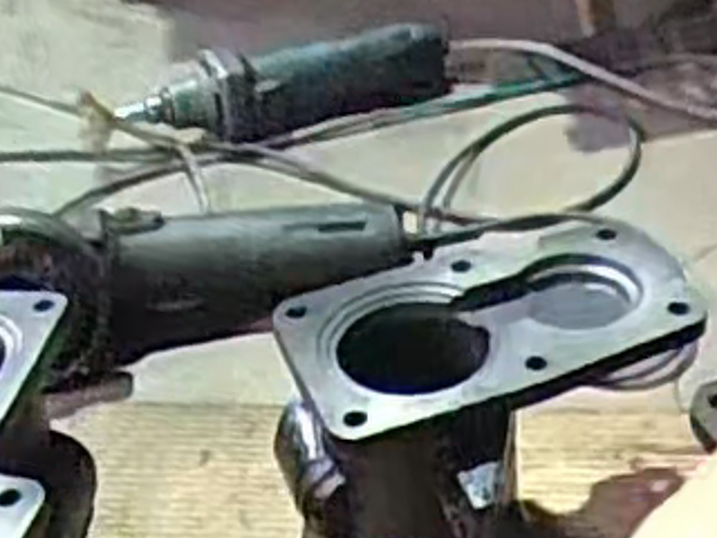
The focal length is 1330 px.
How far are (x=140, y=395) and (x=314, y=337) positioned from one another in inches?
8.53

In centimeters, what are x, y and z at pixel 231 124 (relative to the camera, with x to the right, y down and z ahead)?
(-9.7, -11.0, 102.0)

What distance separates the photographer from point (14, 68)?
50.74 inches

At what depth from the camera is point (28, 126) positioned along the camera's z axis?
1116 mm

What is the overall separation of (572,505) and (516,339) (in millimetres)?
136

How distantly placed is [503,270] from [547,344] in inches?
2.46

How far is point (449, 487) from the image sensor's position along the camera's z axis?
1.900 feet

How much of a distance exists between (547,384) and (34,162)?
590 millimetres

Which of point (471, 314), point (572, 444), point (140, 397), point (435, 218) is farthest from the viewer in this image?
point (435, 218)

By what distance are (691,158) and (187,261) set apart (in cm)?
38.6

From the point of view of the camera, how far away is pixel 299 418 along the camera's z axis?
2.148ft

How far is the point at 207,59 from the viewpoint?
1.036 metres

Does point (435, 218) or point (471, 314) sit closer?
point (471, 314)

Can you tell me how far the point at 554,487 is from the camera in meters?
0.700

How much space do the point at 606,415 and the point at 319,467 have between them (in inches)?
7.15

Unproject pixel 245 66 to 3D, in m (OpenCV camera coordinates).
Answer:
(-0.086, -0.154, 1.014)

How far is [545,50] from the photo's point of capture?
3.499 feet

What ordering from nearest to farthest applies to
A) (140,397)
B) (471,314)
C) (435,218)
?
(471,314) < (140,397) < (435,218)

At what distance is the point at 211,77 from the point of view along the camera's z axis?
1.014 metres

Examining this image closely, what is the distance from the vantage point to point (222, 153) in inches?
40.04

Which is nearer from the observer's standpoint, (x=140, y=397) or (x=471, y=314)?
(x=471, y=314)

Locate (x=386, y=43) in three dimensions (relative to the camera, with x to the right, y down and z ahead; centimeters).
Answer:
(2.2, -17.7, 104.8)

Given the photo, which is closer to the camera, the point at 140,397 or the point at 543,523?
the point at 543,523
